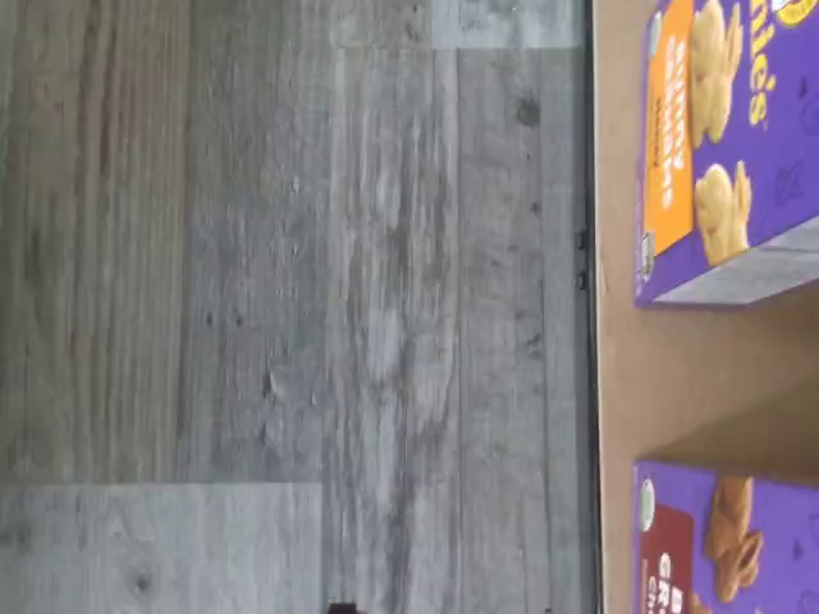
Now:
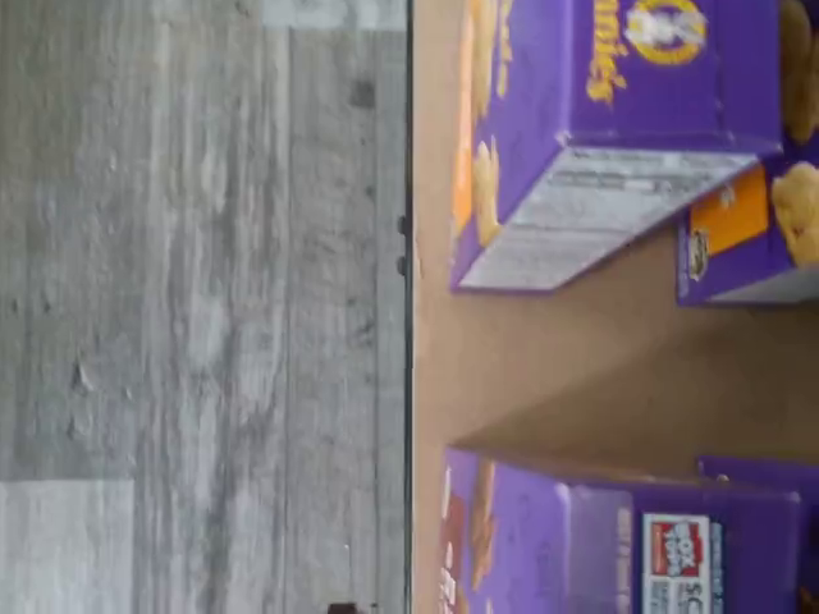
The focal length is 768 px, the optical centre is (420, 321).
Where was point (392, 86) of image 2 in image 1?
[557, 103]
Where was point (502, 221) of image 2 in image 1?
[755, 244]
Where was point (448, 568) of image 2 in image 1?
[664, 578]
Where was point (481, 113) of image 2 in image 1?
[711, 136]
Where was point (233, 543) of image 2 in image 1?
[413, 545]
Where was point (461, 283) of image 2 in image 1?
[657, 298]
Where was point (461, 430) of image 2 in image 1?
[650, 442]
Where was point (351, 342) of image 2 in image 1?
[519, 353]
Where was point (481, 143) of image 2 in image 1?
[714, 166]
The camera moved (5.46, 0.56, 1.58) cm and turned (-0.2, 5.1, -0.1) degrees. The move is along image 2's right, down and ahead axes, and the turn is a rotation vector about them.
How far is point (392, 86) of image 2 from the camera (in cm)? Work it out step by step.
In image 1: (557, 103)
Lens distortion: small
Without the rotation = (557, 103) rotated by (0.2, -5.1, 0.1) degrees = (488, 103)
Disparity in x = 488 - 392 = 96 px
Pixels from centre = 488 - 420 = 68 px
Depth = (focal length × move right - pixels from centre × move ahead) / disparity = (768 × 5.46 - 68 × 1.58) / 96 = (4193.28 - 107.44) / 96 = 4085.84 / 96 = 42.6 cm
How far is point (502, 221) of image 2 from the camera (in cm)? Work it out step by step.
In image 1: (755, 244)
Lens distortion: small
Without the rotation = (755, 244) rotated by (0.2, -5.1, 0.1) degrees = (677, 244)
Disparity in x = 677 - 502 = 175 px
Pixels from centre = 677 - 420 = 257 px
Depth = (focal length × move right - pixels from centre × move ahead) / disparity = (768 × 5.46 - 257 × 1.58) / 175 = (4193.28 - 406.06) / 175 = 3787.22 / 175 = 21.6 cm
